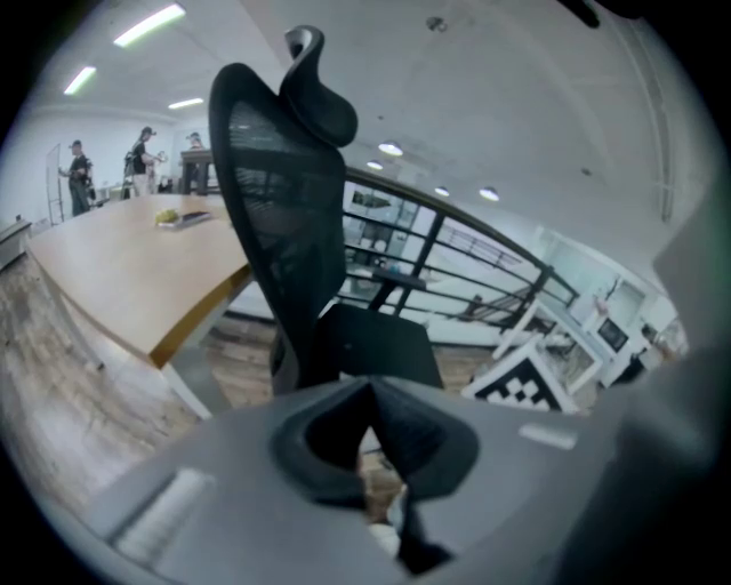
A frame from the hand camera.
Comparing pixel (224, 345) with the chair located at (284, 230), the nearer to the camera is the chair located at (284, 230).
The distance from the camera to pixel (217, 279) is 18.4 cm.
Between pixel (462, 214) and pixel (306, 215), the object deeper in the scene is pixel (462, 214).
